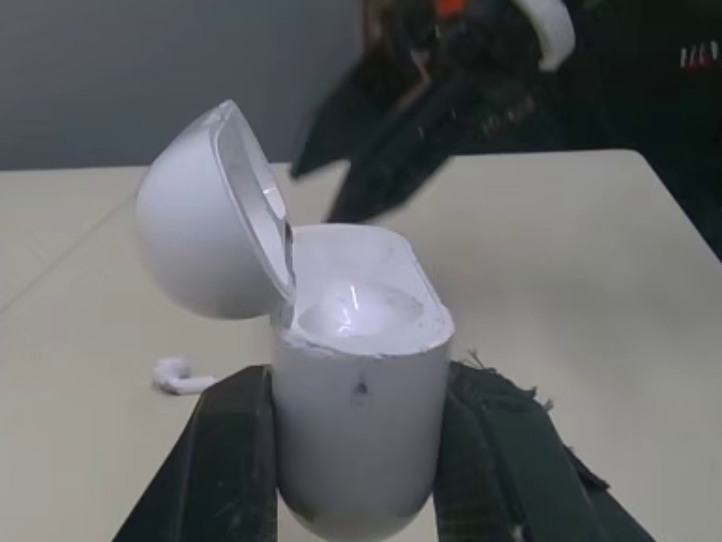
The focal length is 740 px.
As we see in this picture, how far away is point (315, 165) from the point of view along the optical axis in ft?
1.068

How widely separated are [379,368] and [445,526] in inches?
0.81

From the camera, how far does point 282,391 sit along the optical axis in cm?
8.3

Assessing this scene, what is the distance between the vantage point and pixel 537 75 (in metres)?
0.270

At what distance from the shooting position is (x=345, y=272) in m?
0.087

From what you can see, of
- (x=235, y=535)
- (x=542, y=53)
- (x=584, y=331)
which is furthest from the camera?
(x=584, y=331)

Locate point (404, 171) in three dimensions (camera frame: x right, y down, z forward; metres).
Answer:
(0.015, -0.035, 0.267)

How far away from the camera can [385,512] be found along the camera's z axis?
0.272ft

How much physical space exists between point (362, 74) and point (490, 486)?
0.869 ft

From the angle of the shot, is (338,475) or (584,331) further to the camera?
(584,331)

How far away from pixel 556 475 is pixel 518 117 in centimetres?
22.8

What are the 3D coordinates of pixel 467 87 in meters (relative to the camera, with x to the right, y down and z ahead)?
(0.036, -0.063, 0.263)

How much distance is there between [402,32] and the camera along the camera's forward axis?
28.2cm

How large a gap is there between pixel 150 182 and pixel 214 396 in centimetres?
2.6

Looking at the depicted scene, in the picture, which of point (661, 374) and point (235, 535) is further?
point (661, 374)

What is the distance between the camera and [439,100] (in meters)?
0.261

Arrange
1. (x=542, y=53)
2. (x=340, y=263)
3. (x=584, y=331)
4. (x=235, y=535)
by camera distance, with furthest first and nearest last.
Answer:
(x=584, y=331), (x=542, y=53), (x=340, y=263), (x=235, y=535)

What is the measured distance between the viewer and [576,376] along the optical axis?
12.33 inches

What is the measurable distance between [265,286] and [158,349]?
0.916ft

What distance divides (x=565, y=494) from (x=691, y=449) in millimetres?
230

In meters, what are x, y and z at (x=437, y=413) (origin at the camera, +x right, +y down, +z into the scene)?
(0.009, 0.016, 0.084)

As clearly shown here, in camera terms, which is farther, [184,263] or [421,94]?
[421,94]

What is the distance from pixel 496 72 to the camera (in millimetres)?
263
